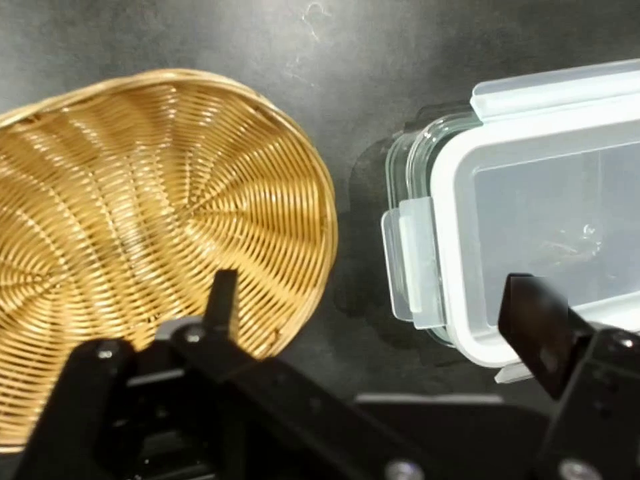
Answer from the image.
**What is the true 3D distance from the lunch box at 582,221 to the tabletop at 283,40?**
They're about 19.7cm apart.

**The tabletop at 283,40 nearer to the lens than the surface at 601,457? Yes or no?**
No.

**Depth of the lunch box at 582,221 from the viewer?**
Around 28.8cm.

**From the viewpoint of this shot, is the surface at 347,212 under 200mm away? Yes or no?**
No.

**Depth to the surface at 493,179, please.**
I'd say 27.0cm.

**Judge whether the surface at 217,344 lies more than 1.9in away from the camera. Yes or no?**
Yes.

